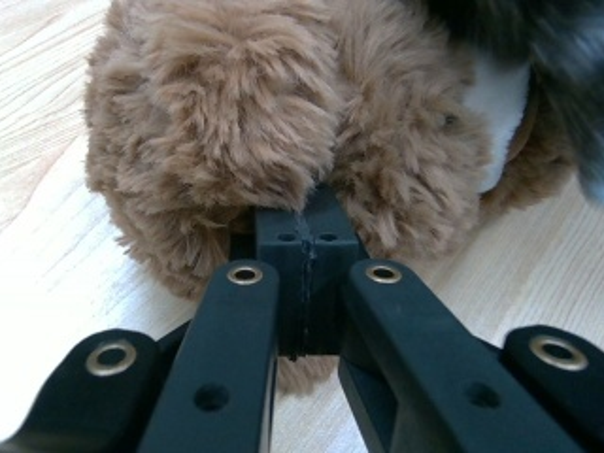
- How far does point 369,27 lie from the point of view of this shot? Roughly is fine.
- 101 mm
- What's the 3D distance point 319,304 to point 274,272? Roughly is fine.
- 16 mm
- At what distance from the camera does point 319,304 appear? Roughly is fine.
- 88 mm
